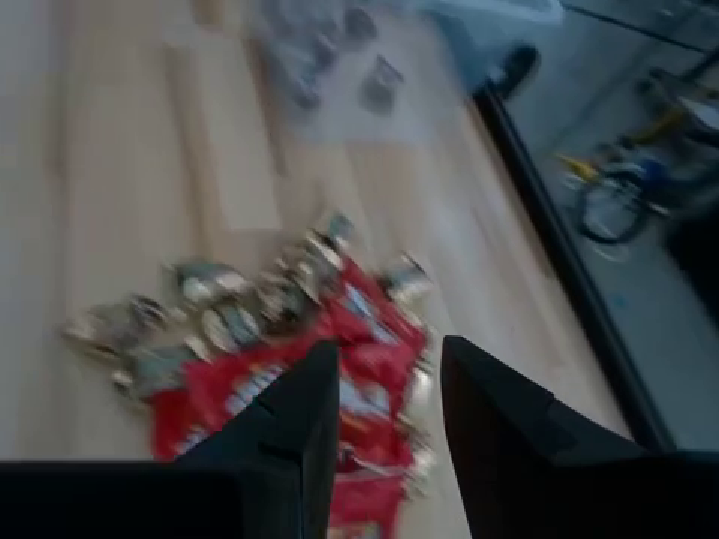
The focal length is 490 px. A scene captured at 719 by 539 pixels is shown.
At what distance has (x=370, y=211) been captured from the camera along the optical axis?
38.5cm

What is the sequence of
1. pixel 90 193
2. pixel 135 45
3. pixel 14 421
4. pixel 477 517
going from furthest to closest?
pixel 135 45 > pixel 90 193 > pixel 14 421 > pixel 477 517

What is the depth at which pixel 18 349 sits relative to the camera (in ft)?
0.77

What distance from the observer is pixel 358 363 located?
0.846 feet

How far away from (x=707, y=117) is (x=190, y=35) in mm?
3121

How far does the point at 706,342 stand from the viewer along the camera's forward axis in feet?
6.70

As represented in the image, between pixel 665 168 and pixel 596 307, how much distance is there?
7.811ft

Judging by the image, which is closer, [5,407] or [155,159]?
[5,407]

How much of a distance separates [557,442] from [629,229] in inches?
85.09

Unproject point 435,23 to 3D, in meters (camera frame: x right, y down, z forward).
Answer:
(0.047, -0.153, 0.306)

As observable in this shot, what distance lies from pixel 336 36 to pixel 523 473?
42.5cm

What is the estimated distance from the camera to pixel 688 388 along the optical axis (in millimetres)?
1851

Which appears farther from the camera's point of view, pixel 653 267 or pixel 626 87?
pixel 626 87

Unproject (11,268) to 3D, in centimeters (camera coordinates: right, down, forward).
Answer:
(-18.7, 0.0, 25.0)

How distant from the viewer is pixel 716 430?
1801mm

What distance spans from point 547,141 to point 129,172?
7.427ft

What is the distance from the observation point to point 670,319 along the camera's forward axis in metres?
2.01

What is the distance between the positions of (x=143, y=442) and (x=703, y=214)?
2.48 meters

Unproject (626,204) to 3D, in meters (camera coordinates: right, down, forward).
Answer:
(1.141, -0.279, 2.140)

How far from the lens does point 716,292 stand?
2112mm

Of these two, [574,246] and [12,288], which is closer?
[12,288]

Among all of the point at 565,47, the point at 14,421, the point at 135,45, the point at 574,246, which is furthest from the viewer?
the point at 565,47

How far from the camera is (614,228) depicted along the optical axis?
6.757ft
